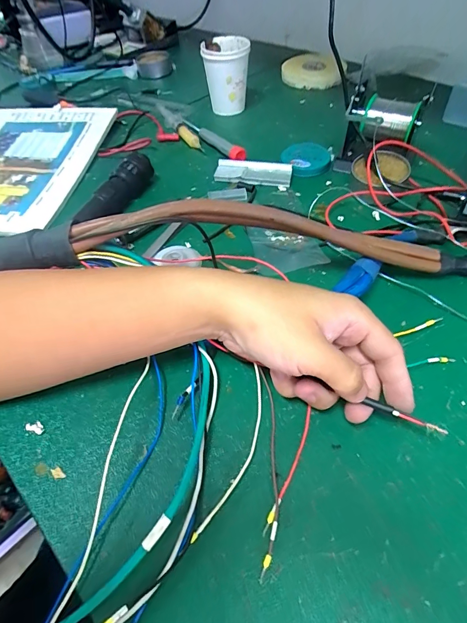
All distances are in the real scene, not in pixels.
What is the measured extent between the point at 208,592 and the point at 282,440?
3.90 inches

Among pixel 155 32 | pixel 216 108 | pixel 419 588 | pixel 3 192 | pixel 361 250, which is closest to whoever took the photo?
pixel 419 588

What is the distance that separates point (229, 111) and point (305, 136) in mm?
153

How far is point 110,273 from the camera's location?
257 millimetres

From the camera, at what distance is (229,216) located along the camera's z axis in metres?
0.295

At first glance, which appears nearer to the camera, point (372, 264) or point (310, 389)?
point (310, 389)

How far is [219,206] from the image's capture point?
0.923 ft

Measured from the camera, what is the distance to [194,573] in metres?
0.216

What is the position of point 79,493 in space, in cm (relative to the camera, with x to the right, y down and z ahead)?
(-10.4, 12.3, 24.9)

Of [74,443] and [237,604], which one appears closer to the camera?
[237,604]

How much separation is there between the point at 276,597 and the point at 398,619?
0.217ft

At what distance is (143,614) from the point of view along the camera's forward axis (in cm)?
20.5

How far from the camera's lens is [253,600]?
209 mm

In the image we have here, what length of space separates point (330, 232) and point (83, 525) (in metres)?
0.283

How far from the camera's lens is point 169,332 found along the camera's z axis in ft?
0.823

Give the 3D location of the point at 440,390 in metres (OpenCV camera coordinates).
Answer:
(0.158, 0.061, 0.281)

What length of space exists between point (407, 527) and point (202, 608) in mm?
130

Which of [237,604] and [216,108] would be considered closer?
[237,604]

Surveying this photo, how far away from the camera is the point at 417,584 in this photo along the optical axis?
8.20 inches

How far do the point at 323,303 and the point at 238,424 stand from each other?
0.111 m

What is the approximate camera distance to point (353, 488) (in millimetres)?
241

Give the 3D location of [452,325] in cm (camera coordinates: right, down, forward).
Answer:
(19.0, 1.2, 31.9)

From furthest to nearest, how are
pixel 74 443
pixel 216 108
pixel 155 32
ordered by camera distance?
1. pixel 155 32
2. pixel 216 108
3. pixel 74 443
